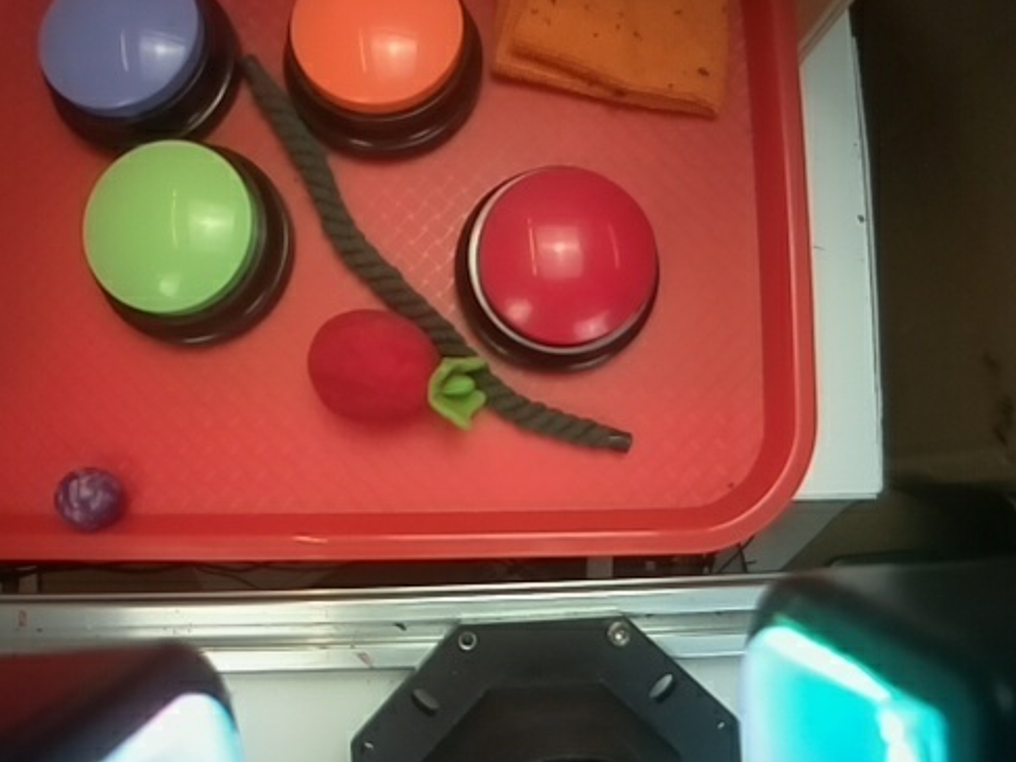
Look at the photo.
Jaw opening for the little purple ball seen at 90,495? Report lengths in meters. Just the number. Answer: 0.027
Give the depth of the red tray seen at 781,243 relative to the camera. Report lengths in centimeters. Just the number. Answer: 30.2
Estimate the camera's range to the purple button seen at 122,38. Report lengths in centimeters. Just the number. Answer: 26.7
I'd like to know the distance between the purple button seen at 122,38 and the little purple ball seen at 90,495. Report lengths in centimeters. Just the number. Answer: 18.7
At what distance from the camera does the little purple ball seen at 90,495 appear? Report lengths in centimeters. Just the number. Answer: 27.4
